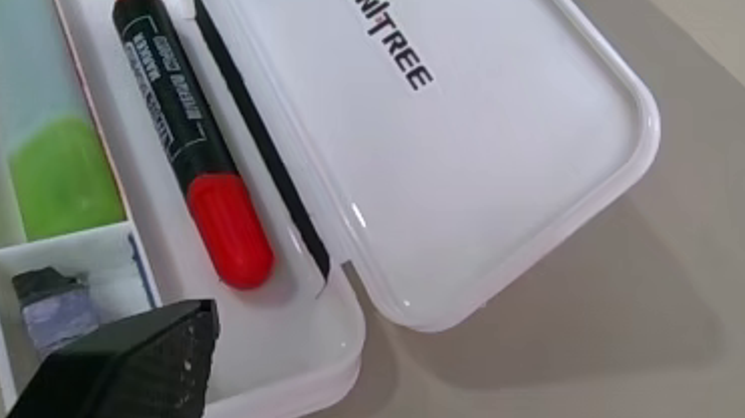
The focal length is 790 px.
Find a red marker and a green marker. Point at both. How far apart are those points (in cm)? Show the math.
Red marker: pixel (187, 137), depth ≈ 23.5 cm
Green marker: pixel (39, 125), depth ≈ 22.3 cm
Gap across the image ≈ 3.9 cm
Depth gap = 23.5 − 22.3 = 1.2 cm
Distance = √(gap across the image² + depth gap²) = √(3.9² + 1.2²) = 4.1 cm
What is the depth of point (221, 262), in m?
0.217
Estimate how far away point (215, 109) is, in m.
0.264
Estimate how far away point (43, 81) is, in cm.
23.6
